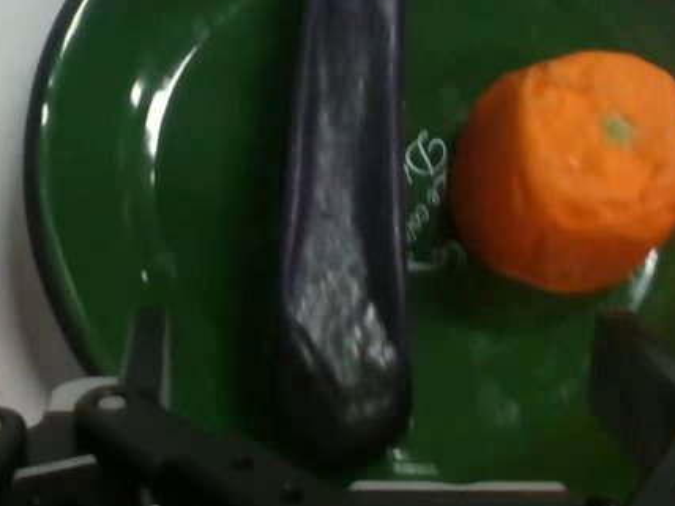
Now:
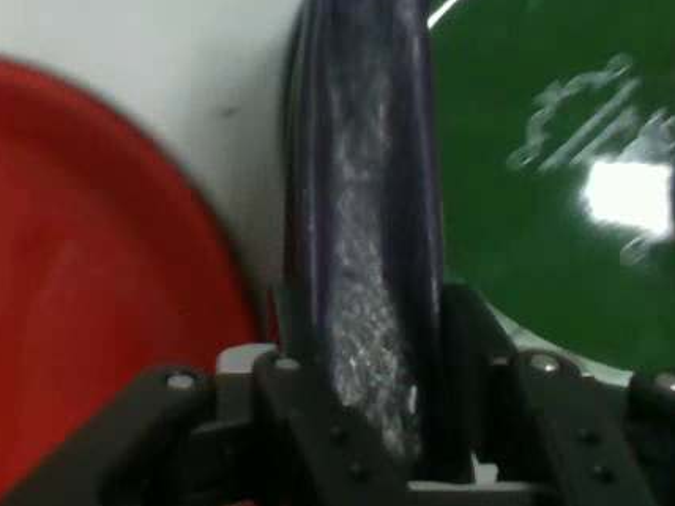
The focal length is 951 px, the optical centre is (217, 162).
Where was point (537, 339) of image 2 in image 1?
hidden
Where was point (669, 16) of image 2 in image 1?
[437, 36]
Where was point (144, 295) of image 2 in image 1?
out of view
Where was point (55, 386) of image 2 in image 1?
out of view
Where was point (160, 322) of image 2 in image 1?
out of view
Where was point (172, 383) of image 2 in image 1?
on the gripper
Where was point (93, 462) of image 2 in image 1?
on the gripper
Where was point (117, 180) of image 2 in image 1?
out of view
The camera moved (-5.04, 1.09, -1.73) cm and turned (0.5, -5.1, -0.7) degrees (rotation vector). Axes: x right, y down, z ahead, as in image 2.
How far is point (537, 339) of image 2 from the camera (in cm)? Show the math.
In image 1: hidden, so can't triangulate
Estimated depth ≈ 28.6 cm
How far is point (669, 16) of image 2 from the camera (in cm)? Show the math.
In image 1: (437, 36)
Lens distortion: small
Corrected for the turn = (437, 36) rotated by (-0.5, 5.1, 0.7) degrees = (530, 45)
Shift in x = 530 - 669 = -139 px
Pixels from centre = 530 - 217 = 313 px
Depth = (focal length · move right - pixels from centre · move ahead) / shift = (951 · (-5.04) - 313 · (-1.73)) / (-139) = (-4793.04 - (-541.49)) / (-139) = -4251.55 / (-139) = 30.6 cm
